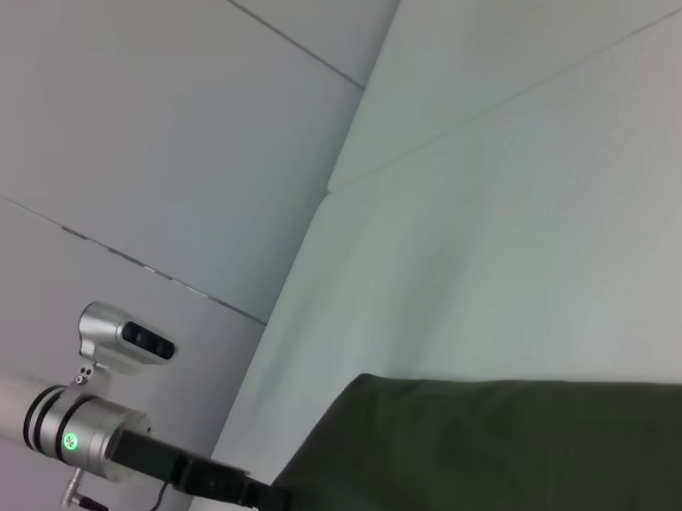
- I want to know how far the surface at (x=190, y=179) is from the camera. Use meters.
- 1.067 m
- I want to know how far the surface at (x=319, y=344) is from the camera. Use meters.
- 0.818 m
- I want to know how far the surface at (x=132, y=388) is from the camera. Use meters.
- 1.018 m
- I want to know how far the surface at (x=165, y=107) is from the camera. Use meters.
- 1.058 m
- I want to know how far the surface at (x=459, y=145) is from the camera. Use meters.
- 0.733 m
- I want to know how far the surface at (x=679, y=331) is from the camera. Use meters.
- 0.378 m
